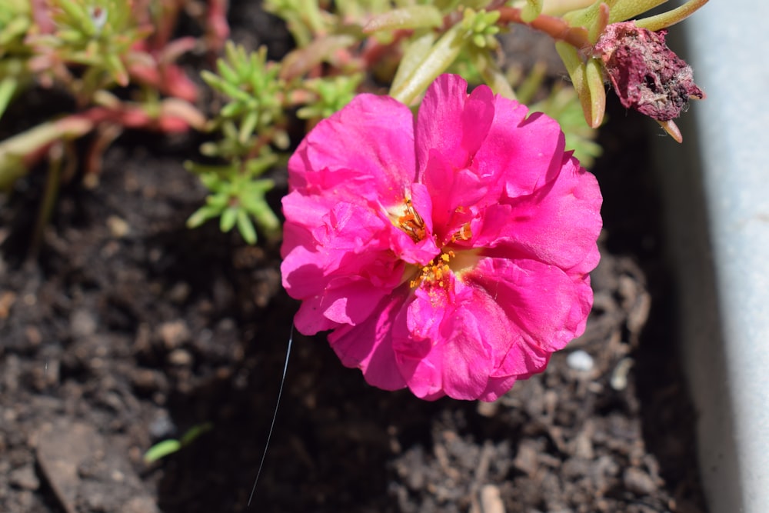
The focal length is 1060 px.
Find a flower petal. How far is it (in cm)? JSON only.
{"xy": [359, 152], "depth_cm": 15.8}
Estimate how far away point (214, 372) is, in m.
0.212
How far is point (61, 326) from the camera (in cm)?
21.7
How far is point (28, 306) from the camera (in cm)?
21.9
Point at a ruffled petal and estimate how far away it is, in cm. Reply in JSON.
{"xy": [537, 299], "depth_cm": 15.1}
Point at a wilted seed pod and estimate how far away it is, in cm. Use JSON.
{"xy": [646, 71], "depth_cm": 14.6}
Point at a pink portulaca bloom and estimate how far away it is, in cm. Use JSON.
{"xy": [440, 241], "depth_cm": 15.9}
